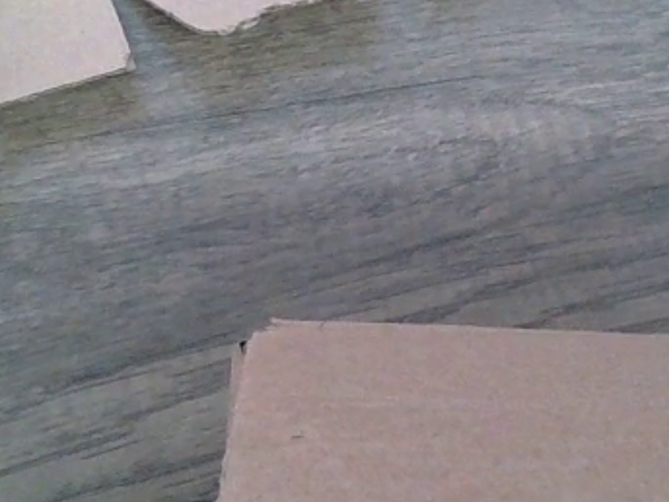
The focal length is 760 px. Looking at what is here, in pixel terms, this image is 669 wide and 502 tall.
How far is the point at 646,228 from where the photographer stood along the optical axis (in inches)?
8.48

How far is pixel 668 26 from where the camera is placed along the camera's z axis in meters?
0.239

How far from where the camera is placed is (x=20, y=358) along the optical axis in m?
0.190

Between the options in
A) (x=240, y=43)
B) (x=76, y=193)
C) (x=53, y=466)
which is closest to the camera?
(x=53, y=466)

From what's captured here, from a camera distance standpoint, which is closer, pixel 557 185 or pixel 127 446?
pixel 127 446

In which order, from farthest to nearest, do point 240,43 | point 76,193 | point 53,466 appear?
point 240,43 → point 76,193 → point 53,466

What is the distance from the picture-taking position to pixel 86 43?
0.212 m

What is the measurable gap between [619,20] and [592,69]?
0.068 feet

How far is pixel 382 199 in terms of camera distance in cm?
21.3

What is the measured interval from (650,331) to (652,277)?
0.051 feet

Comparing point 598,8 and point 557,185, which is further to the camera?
point 598,8

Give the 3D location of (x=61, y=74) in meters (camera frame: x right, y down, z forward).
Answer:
(-0.074, -0.048, 0.205)

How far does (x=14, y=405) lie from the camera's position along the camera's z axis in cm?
18.6

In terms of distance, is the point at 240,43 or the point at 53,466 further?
the point at 240,43

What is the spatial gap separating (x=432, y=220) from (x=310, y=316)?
0.143ft

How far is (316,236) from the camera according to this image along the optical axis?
0.207 m

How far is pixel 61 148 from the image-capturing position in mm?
211

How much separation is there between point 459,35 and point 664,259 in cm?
8.8

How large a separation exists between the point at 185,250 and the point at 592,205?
4.47 inches

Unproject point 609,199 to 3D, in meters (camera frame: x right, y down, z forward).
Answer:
(0.077, -0.014, 0.218)

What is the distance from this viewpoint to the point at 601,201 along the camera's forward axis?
0.217m

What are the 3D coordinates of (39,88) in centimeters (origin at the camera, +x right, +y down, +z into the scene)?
(-7.9, -4.3, 20.1)

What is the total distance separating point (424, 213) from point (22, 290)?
110mm
